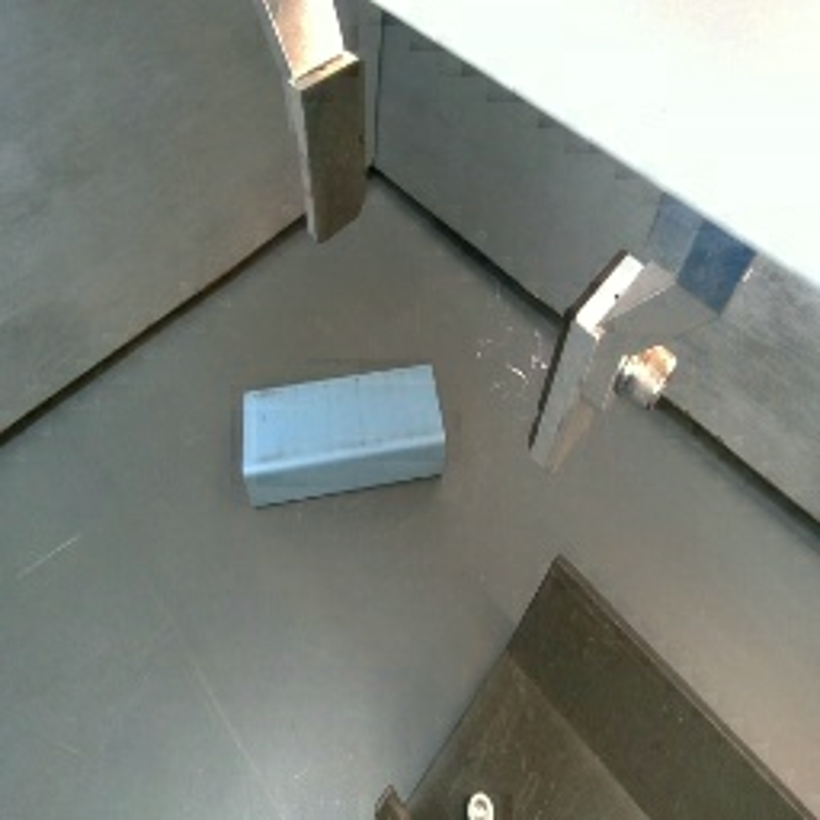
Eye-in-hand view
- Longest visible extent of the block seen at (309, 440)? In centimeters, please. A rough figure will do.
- 10 centimeters
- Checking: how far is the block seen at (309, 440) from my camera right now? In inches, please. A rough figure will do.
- 10 inches
